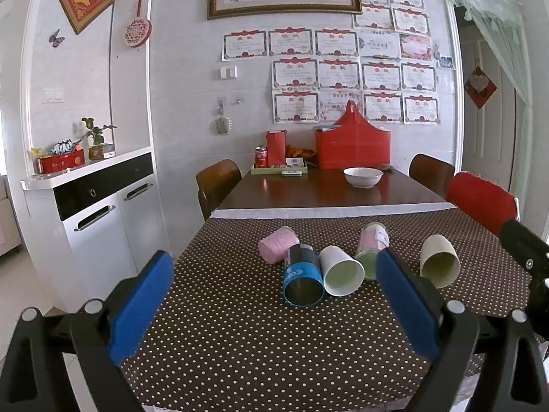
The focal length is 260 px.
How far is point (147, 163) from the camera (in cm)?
158.7
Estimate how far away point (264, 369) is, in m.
0.272
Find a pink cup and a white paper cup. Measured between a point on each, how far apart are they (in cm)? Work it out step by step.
Pink cup: at (274, 246), depth ≈ 51.7 cm
White paper cup: at (342, 273), depth ≈ 42.1 cm
Difference across the image ≈ 12.1 cm
Depth difference = 51.7 − 42.1 = 9.6 cm
Straight-line distance = √(difference across the image² + depth difference²) = √(12.1² + 9.6²) = 15.4 cm
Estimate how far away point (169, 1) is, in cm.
138.9
